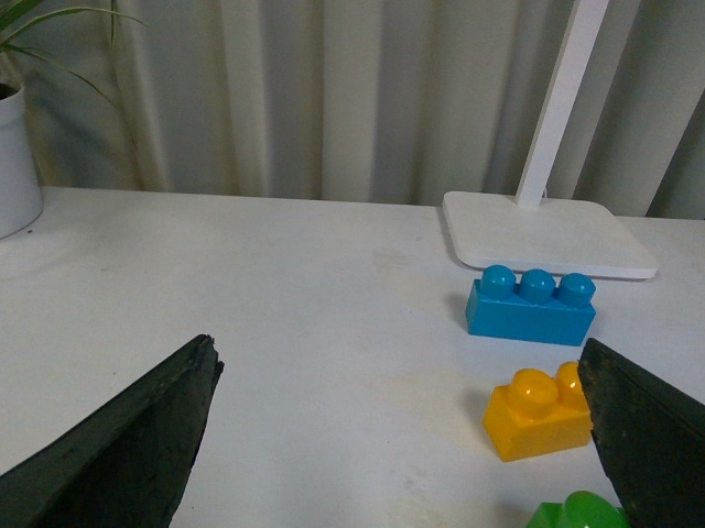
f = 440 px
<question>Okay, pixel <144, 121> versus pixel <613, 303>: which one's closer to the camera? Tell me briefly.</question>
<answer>Between pixel <144, 121> and pixel <613, 303>, the one more in the foreground is pixel <613, 303>.</answer>
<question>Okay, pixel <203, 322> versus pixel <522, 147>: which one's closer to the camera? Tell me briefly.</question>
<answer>Between pixel <203, 322> and pixel <522, 147>, the one more in the foreground is pixel <203, 322>.</answer>
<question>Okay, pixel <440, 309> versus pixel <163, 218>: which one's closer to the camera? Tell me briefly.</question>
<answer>Between pixel <440, 309> and pixel <163, 218>, the one more in the foreground is pixel <440, 309>.</answer>
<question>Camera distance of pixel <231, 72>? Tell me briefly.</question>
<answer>Pixel <231, 72> has a depth from the camera of 54.9 centimeters.</answer>
